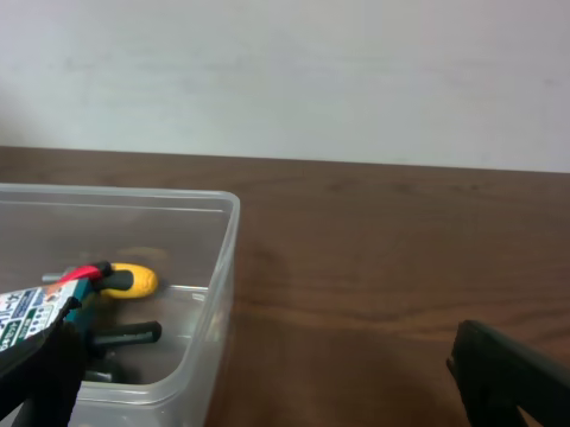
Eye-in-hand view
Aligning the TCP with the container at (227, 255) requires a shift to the left.
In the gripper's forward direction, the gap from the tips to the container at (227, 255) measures 144 millimetres.
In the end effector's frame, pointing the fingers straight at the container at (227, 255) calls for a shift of 25 millimetres to the left and 59 millimetres down.
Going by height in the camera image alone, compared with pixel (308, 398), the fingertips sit higher.
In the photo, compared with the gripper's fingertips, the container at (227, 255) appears higher.
